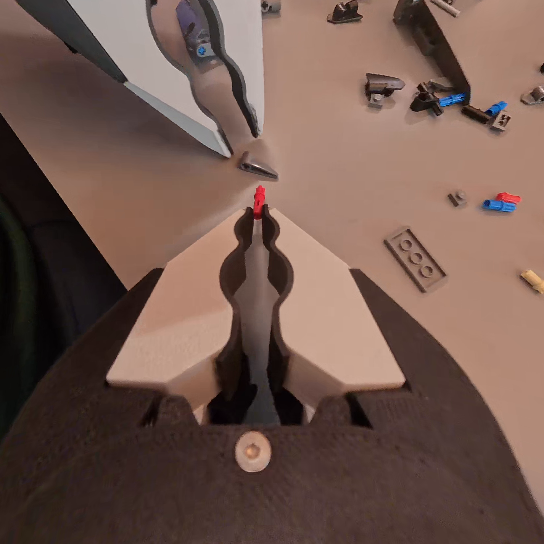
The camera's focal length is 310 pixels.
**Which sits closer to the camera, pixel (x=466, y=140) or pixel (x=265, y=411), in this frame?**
pixel (x=265, y=411)

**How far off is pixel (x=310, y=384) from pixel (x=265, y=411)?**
3.1 inches

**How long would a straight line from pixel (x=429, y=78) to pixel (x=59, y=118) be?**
9.2 inches

